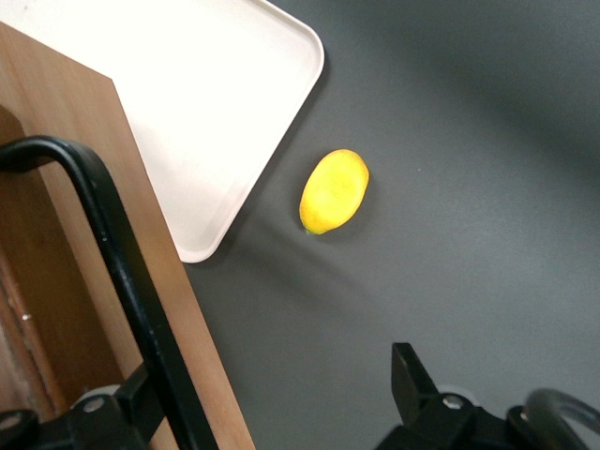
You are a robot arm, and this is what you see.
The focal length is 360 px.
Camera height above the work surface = 37.4 centimetres.
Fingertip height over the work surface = 22.9 centimetres.
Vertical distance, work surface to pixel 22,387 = 27.8 centimetres.
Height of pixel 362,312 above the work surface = 0.0 centimetres.
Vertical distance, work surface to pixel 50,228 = 24.8 centimetres.
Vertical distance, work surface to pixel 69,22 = 0.0 centimetres.
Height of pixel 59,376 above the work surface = 26.9 centimetres.
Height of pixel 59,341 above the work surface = 26.3 centimetres.
